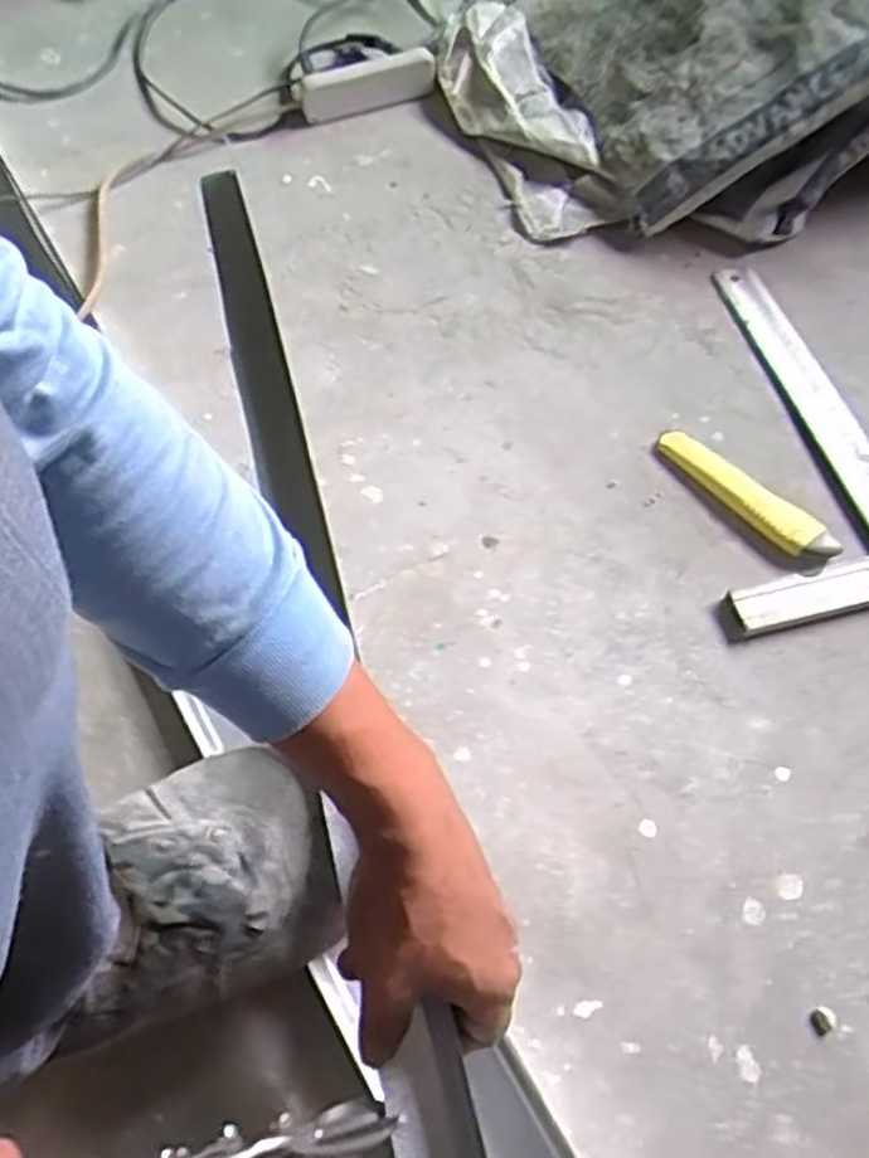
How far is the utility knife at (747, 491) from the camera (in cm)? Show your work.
Opposite edges: (656, 440), (833, 557)
Physical size across the line of sight ~ 16.4 cm
Apparent size = sqrt((833 - 656)**2 + (557 - 440)**2) = 212 px
Focal length ~ 840 px
Distance from the camera = focal length * physical size / apparent size = 840 * 16.4 / 212 = 65.0 cm
